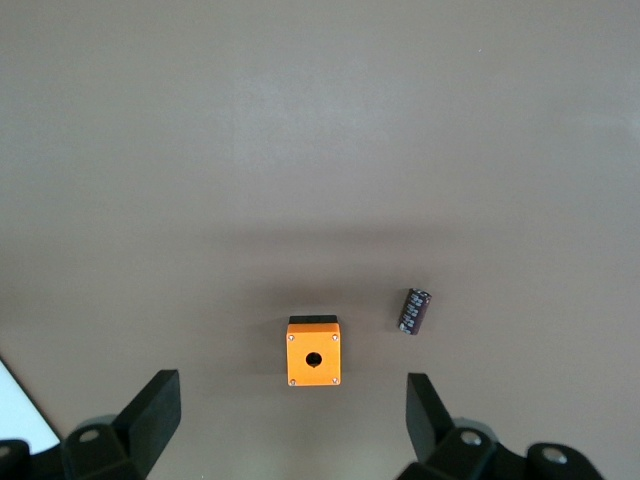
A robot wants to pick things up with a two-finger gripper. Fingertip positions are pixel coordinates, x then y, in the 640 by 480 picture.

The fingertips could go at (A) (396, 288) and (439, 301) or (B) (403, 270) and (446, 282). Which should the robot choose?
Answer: A

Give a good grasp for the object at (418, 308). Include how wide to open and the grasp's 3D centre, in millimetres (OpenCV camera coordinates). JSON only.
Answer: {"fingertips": [[397, 304], [427, 313]], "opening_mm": 47, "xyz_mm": [133, 100, 570]}

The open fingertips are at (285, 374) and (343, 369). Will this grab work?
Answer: Yes

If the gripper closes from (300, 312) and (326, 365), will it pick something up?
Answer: No

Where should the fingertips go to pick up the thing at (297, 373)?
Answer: [[281, 349], [345, 347]]

